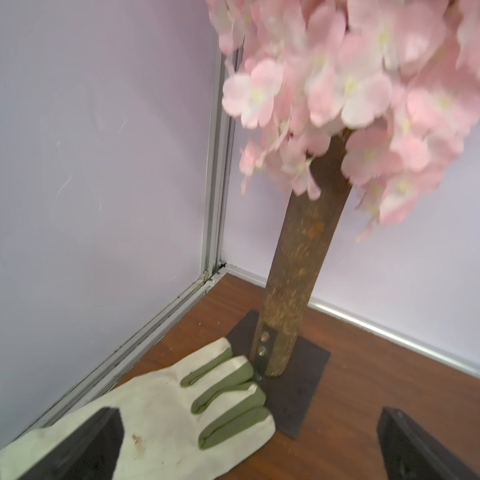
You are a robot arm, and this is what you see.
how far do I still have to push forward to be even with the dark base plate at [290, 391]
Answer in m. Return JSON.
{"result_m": 0.175}
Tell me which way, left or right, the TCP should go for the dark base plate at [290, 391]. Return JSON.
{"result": "right"}
